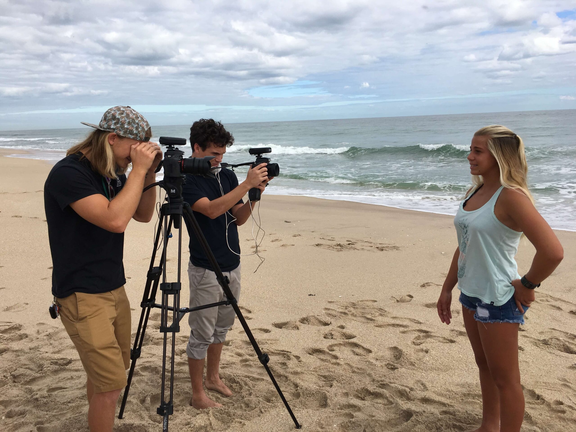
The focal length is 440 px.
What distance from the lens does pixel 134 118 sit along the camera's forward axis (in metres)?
1.84

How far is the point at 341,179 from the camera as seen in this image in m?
13.7

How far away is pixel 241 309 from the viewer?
12.8 feet

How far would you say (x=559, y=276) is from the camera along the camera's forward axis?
14.6 ft

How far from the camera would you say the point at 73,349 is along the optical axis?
125 inches

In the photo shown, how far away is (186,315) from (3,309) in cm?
155

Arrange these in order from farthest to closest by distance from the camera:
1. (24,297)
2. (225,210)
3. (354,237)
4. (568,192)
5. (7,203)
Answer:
(568,192)
(7,203)
(354,237)
(24,297)
(225,210)

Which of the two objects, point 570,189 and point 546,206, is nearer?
point 546,206

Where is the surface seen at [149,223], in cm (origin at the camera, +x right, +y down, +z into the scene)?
(-213, 11, 669)

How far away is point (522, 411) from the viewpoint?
1.90m

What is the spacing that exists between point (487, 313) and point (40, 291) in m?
3.88

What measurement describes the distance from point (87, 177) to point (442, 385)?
2328mm

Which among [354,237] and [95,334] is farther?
[354,237]

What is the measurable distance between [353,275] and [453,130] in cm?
3094

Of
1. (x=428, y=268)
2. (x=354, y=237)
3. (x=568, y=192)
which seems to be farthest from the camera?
(x=568, y=192)

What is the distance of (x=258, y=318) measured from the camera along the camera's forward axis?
147 inches

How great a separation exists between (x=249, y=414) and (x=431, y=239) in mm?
4098

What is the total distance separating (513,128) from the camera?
31.5m

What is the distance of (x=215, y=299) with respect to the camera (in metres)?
2.46

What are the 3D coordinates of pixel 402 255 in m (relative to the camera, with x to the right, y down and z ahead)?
(1.38, 0.47, 5.27)

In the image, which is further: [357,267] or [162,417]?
[357,267]

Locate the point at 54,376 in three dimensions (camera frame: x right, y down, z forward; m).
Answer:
(-1.50, 1.03, 2.82)

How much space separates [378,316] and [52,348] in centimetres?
253
